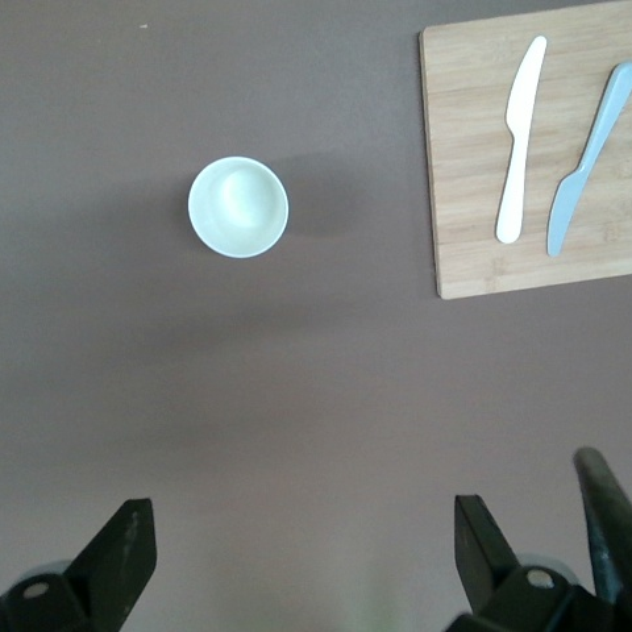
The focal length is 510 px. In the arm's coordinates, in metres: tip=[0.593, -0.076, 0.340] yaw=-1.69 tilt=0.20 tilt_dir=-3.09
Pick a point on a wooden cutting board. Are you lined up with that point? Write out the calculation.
Wooden cutting board: pixel (465, 158)
Going straight down, the gripper lands at: (309, 272)
Error right in the picture ≈ 0.140 m
Error up in the picture ≈ 0.103 m
Picture right, in the arm's axes = (cos(yaw), sin(yaw)) = (cos(-1.69), sin(-1.69)) = (-0.119, -0.993)
Picture up, in the arm's axes = (-sin(yaw), cos(yaw)) = (0.993, -0.119)
Move = error right · picture right + error up · picture up = 0.140 · (-0.119, -0.993) + 0.103 · (0.993, -0.119) = (0.086, -0.151) m
New position = tip + move = (0.593, -0.076) + (0.086, -0.151) = (0.679, -0.227) m
Length of the move = √(0.086² + (-0.151)²) = 0.174 m
Lined up (within 0.02 m)? 0.174 ≥ 0.02, so no
